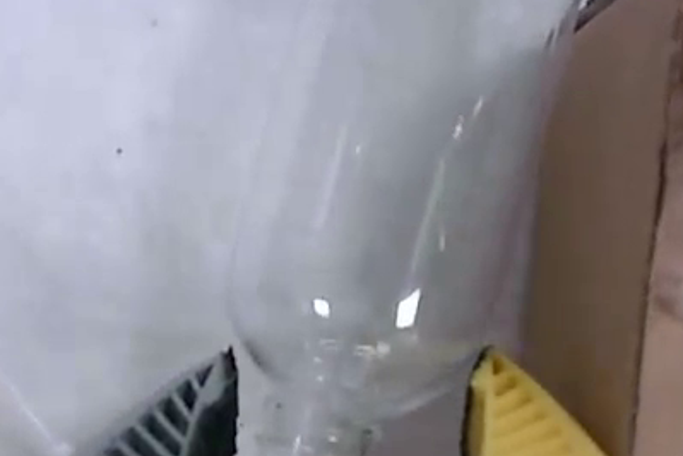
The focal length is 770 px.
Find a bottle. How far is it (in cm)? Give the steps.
Pixel: (391, 191)
Opposite edges: (270, 123), (527, 194)
Apparent size = sqrt((527 - 270)^2 + (194 - 123)^2) = 267 px
Physical size ≈ 5.2 cm
Distance = focal length * physical size / apparent size = 770 * 5.2 / 267 = 15.0 cm
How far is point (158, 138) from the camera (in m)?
0.147
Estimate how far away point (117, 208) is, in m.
0.145
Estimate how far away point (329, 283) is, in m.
0.135
